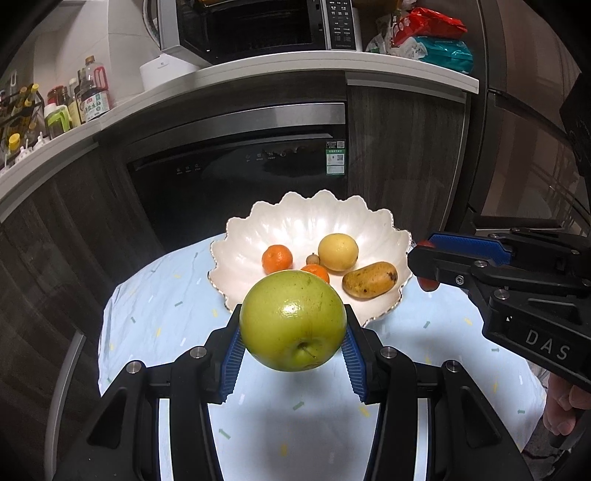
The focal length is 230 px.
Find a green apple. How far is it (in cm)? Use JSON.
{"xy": [294, 320], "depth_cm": 8.1}
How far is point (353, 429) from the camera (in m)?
0.178
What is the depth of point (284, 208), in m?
0.403
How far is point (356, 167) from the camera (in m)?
0.497
